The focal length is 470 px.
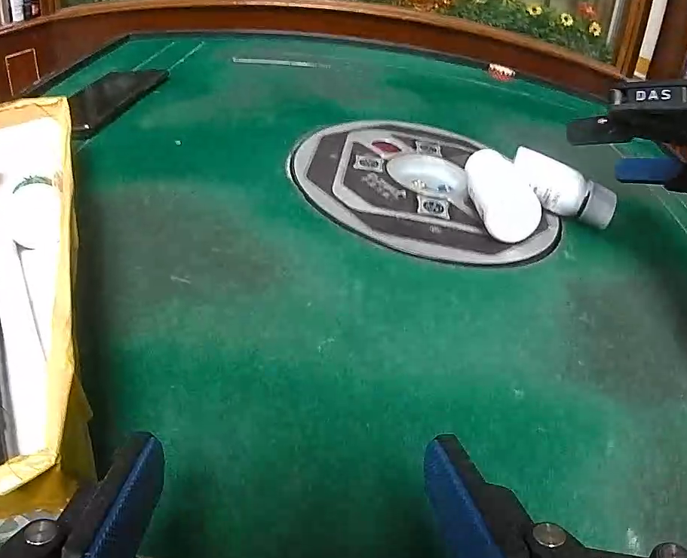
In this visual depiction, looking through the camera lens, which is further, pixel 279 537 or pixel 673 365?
pixel 673 365

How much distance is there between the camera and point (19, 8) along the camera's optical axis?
1.00 m

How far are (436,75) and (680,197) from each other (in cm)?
32.9

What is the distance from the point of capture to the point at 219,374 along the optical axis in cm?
16.9

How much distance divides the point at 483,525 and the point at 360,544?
6.4cm

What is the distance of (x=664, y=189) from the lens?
41.2 centimetres

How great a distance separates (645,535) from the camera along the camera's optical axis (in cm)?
13.4

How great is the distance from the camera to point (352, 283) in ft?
0.72

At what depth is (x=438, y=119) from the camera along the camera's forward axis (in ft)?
1.35

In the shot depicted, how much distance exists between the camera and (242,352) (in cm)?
17.9

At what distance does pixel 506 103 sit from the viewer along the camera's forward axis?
502 millimetres

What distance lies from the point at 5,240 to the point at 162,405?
13.1cm

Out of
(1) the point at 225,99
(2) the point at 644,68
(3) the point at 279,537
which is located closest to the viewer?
(3) the point at 279,537

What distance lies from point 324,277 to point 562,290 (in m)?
0.14

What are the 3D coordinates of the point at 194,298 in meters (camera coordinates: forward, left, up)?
(0.198, 0.066, -0.008)

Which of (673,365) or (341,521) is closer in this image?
(341,521)

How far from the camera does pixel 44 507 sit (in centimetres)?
9.5

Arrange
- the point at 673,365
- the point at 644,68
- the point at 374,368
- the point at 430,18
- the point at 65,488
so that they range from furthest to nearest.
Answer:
the point at 644,68 > the point at 430,18 > the point at 673,365 > the point at 374,368 > the point at 65,488

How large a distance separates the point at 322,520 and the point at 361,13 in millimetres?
1264

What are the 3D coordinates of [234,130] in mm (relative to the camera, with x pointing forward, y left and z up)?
(336, 82, 115)

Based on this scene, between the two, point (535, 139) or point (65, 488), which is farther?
point (535, 139)

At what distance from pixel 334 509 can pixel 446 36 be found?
1.29m

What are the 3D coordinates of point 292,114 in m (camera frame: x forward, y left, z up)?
(0.375, 0.040, 0.140)
